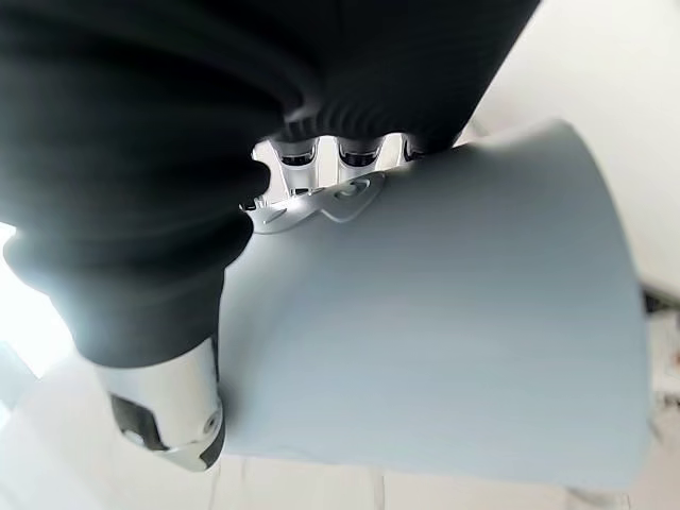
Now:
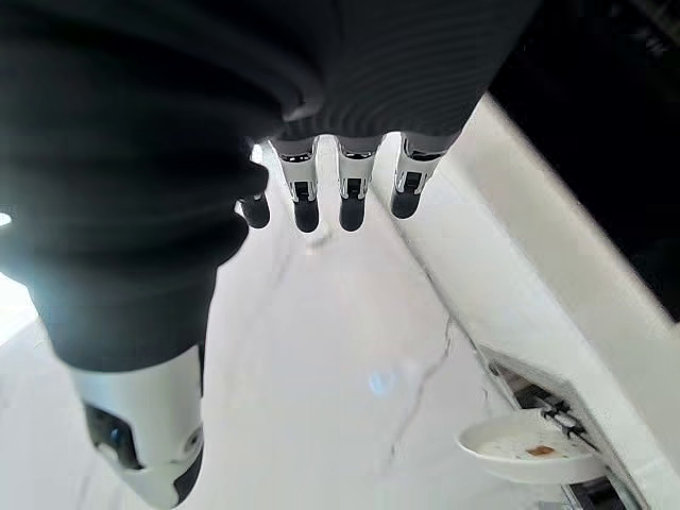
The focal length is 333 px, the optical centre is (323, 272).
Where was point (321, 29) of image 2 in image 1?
on the gripper
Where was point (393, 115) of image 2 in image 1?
on the gripper
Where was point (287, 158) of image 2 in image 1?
on the gripper
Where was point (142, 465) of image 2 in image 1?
on the gripper
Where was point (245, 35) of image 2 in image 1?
on the gripper
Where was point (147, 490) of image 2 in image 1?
on the gripper
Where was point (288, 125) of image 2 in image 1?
on the gripper
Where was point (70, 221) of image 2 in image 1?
on the gripper
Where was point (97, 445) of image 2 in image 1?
on the gripper
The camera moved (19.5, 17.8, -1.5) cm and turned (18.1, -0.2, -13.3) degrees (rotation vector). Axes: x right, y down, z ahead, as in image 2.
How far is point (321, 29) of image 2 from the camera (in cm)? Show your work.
Same point in image 1: it moves with the camera, so can't triangulate
Depth by eye: about 5.5 cm
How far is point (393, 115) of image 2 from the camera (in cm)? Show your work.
Same point in image 1: it moves with the camera, so can't triangulate
Depth by eye: about 8.8 cm
